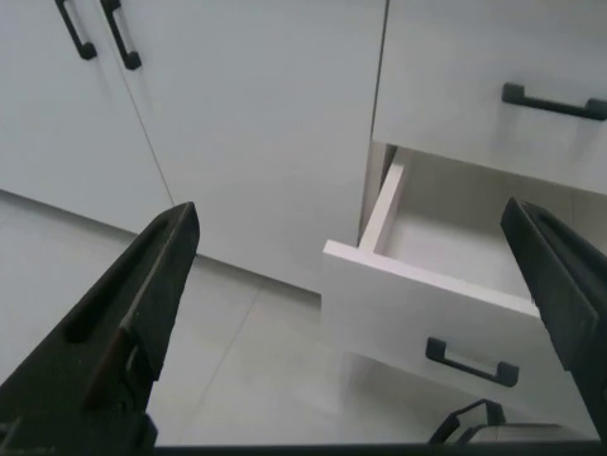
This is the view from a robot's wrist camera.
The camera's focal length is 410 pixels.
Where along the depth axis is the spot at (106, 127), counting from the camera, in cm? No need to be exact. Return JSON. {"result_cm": 70}
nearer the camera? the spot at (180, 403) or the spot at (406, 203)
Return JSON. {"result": "spot at (406, 203)"}
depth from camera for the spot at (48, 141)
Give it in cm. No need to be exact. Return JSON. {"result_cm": 79}
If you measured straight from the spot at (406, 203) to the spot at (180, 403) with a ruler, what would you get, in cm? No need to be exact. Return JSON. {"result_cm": 58}
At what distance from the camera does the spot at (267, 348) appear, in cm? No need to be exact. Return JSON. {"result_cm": 88}
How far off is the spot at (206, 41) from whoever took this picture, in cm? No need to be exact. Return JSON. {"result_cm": 51}
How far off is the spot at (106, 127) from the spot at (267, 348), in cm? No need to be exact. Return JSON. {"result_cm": 52}
